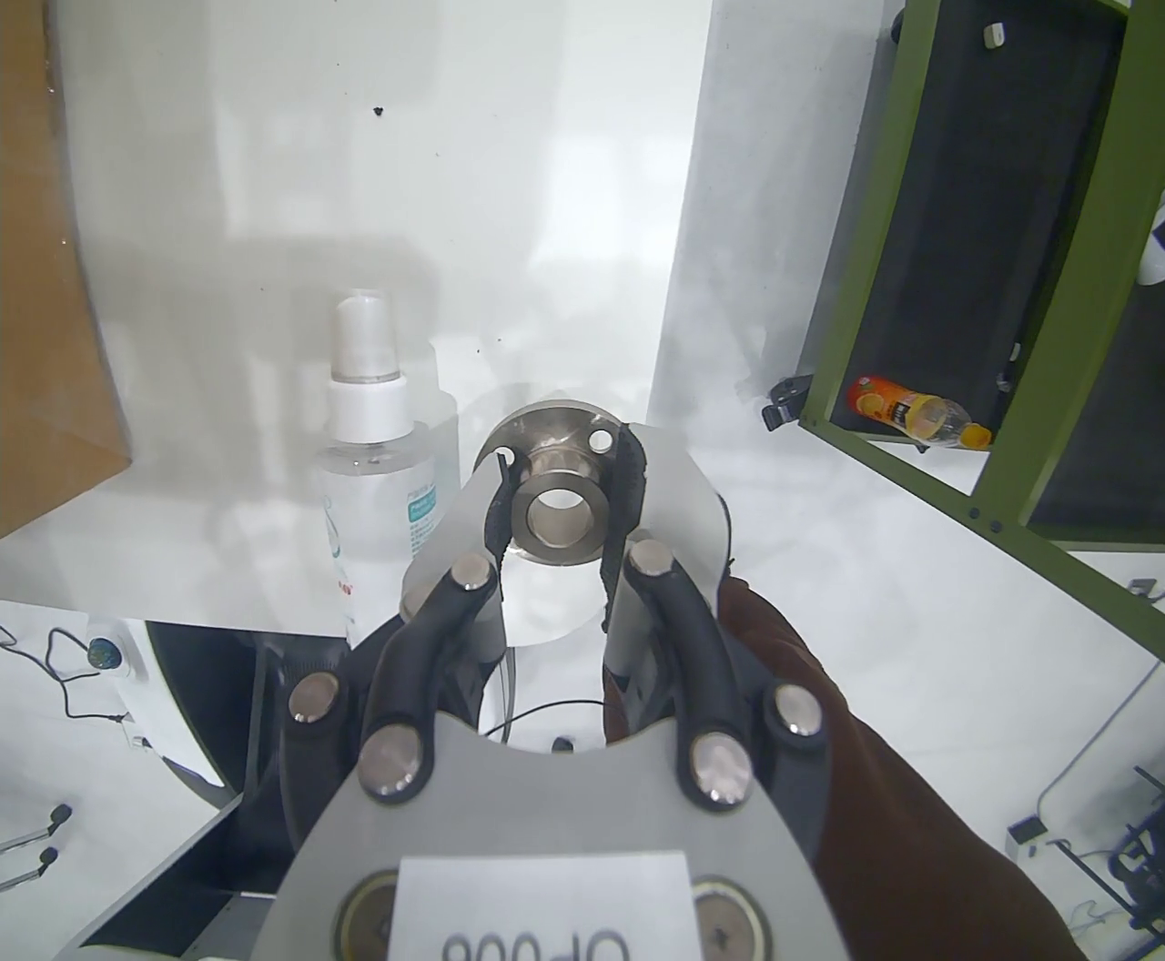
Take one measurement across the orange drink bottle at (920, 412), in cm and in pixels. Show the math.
Real span ≈ 6.3 cm
Edge pixels: (910, 438), (928, 394)
Apparent span = sqrt((928 - 910)^2 + (438 - 394)^2) = 48 px
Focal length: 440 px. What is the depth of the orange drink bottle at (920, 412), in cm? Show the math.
Distance = focal length * real span / apparent span = 440 * 6.3 / 48 = 57.8 cm
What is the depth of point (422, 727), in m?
0.06
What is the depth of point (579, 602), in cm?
20.4
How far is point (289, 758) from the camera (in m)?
0.06
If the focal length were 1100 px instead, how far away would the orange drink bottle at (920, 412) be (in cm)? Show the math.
Distance = focal length * real span / apparent span = 1100 * 6.3 / 48 = 144.4 cm
